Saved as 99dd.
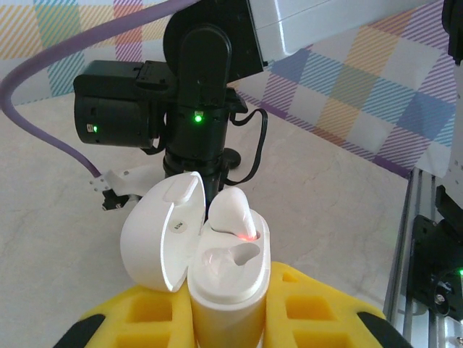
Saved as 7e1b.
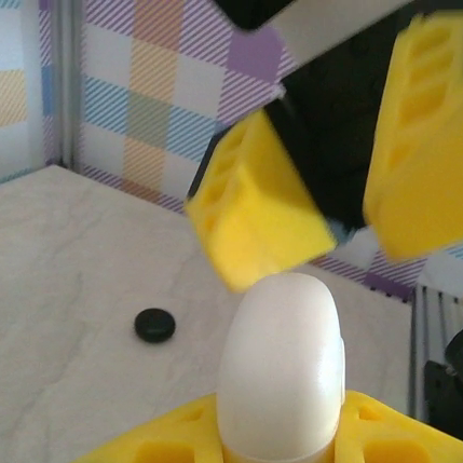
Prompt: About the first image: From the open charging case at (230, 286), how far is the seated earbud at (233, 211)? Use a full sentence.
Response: The straight-line distance between the open charging case at (230, 286) and the seated earbud at (233, 211) is 25 mm.

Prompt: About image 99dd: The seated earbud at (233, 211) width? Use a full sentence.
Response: To fit around the seated earbud at (233, 211), the fingers should spread 14 mm.

